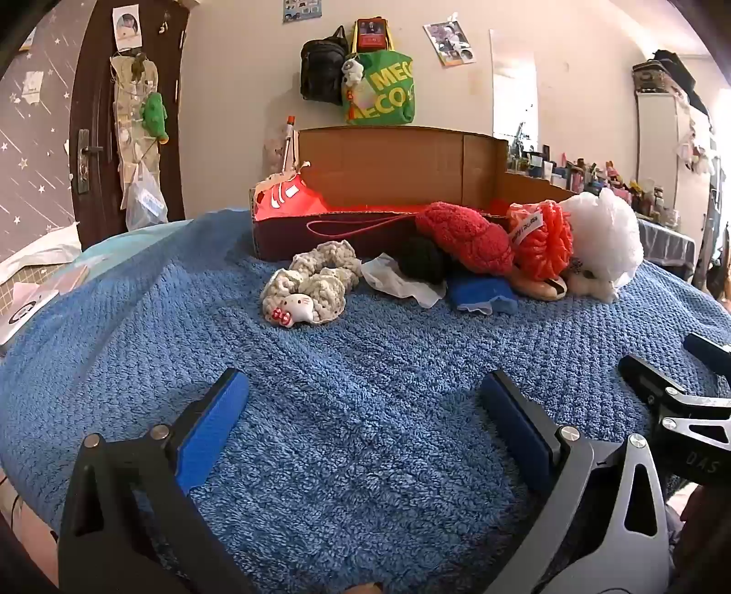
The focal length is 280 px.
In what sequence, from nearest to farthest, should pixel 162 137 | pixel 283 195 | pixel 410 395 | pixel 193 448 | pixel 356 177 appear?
pixel 193 448 < pixel 410 395 < pixel 283 195 < pixel 356 177 < pixel 162 137

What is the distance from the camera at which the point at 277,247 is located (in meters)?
0.223

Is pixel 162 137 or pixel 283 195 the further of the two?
pixel 162 137

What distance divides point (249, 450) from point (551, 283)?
0.206m

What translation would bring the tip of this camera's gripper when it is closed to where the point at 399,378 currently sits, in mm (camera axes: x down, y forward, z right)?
(1, -19, 15)

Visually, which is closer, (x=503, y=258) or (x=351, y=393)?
(x=351, y=393)

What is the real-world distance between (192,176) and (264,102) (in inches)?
22.85

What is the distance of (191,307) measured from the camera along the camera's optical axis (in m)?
0.156

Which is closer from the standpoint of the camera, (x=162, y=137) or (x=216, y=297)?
(x=216, y=297)

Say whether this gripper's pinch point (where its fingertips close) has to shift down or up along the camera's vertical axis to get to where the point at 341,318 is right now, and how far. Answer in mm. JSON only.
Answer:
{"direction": "up", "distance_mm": 20}

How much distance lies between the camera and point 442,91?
1111mm

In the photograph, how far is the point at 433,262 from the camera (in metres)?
0.177

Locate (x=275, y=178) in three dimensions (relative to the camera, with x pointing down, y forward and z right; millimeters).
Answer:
(-125, 285, -96)

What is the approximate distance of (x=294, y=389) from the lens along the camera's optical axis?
0.104 m

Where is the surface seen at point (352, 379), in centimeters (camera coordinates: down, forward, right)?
(3.6, 11.1, -0.4)

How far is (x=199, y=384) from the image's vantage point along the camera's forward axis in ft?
0.335

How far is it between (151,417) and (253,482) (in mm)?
54

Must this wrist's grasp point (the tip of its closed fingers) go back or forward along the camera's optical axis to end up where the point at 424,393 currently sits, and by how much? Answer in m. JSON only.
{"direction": "back", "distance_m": 0.028}

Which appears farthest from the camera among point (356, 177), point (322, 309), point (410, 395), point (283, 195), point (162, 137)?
point (162, 137)

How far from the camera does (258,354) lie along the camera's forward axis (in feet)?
0.405

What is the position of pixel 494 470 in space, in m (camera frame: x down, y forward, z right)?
(0.055, 0.067, 0.041)

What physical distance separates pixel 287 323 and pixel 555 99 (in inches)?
73.41

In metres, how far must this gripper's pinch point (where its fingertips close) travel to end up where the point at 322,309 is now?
0.039

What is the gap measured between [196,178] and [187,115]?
39.6 cm

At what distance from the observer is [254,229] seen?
0.214 metres

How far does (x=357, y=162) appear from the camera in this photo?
42.8cm

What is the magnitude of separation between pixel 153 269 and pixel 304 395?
230 millimetres
